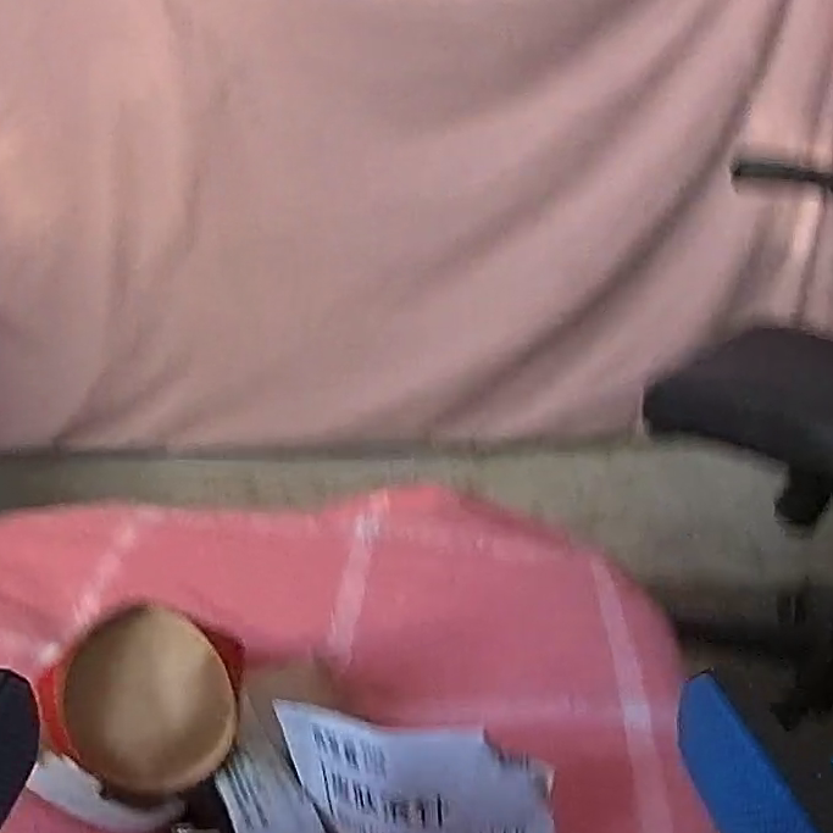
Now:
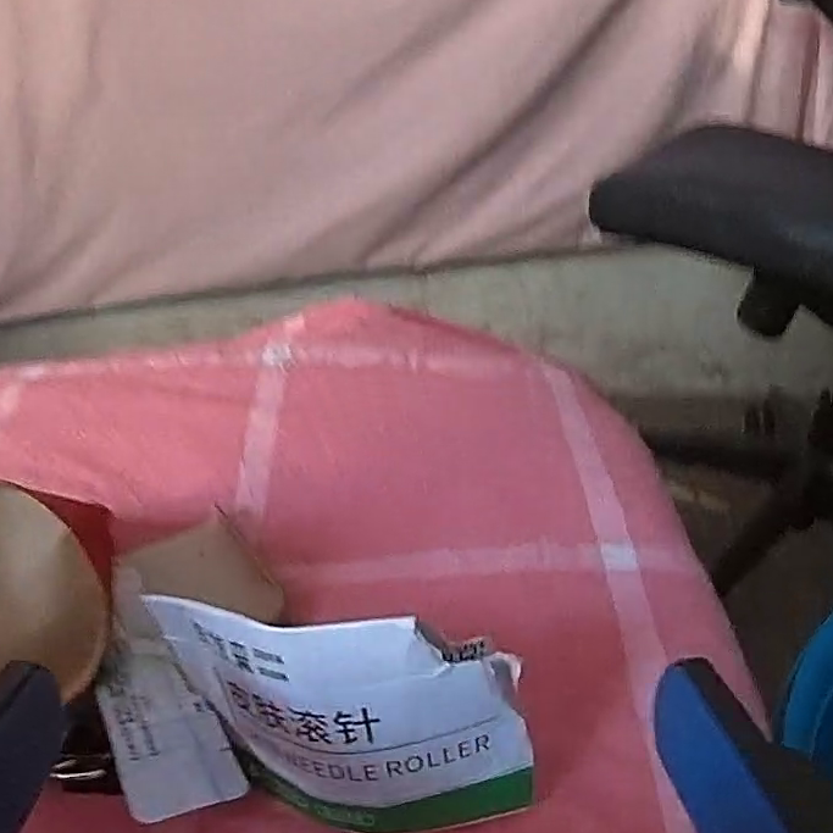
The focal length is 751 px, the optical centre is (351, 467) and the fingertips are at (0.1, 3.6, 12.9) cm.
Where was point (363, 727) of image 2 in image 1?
[436, 810]
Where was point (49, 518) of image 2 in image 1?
[202, 642]
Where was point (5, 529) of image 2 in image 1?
[160, 646]
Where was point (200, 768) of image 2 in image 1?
out of view
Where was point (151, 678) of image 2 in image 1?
[266, 768]
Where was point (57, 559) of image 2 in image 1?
[201, 674]
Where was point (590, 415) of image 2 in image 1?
[625, 601]
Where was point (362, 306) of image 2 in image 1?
[439, 493]
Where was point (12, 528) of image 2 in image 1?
[166, 646]
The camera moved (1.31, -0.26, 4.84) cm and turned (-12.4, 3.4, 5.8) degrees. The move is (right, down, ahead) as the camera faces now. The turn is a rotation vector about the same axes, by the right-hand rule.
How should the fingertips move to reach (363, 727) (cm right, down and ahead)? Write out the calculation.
Match in image 1: (436, 810)
Lens distortion: too large to triangulate
Depth ≈ 11.7 cm
Right of the camera = (x - centre x) * depth / focal length = (363 - 351) * 11.7 / 751 = 0.2 cm
Down from the camera = (y - centre y) * depth / focal length = (727 - 467) * 11.7 / 751 = 4.1 cm
From the fingertips = (right, down, depth) - fingertips = (0.2, 4.1, 11.7) - (0.1, 3.6, 12.9) = (0.1, 0.5, -1.2) cm
Between the fingers? yes
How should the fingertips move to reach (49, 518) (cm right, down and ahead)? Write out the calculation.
Match in image 1: (202, 642)
Lens distortion: too large to triangulate
Depth ≈ 14.9 cm
Right of the camera ≈ -6.4 cm
Down from the camera ≈ 1.1 cm
From the fingertips = (right, down, depth) - fingertips = (-6.4, 1.1, 14.9) - (0.1, 3.6, 12.9) = (-6.5, -2.5, 2.0) cm
Between the fingers? no
